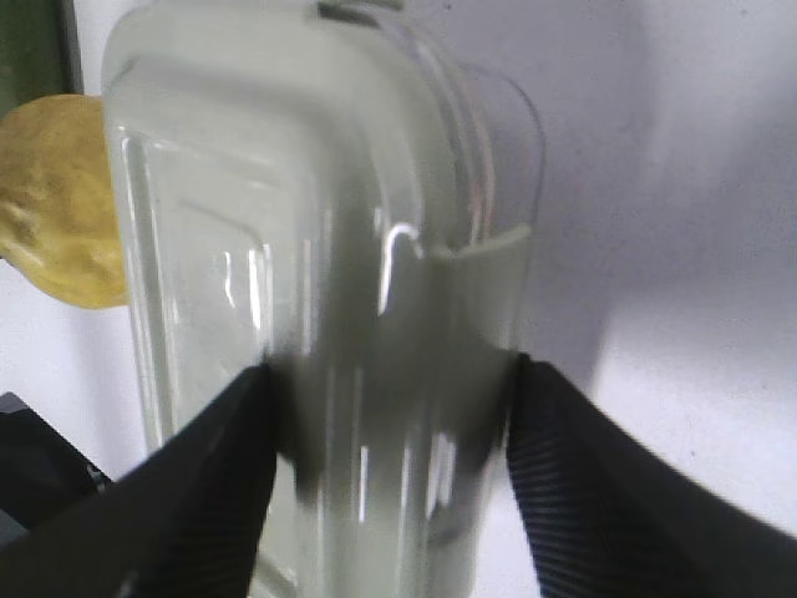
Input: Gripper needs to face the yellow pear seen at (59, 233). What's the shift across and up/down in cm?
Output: left by 10.3 cm and up by 0.6 cm
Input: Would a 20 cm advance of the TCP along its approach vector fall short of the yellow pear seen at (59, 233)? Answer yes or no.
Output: no
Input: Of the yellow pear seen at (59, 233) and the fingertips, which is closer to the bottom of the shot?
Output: the fingertips
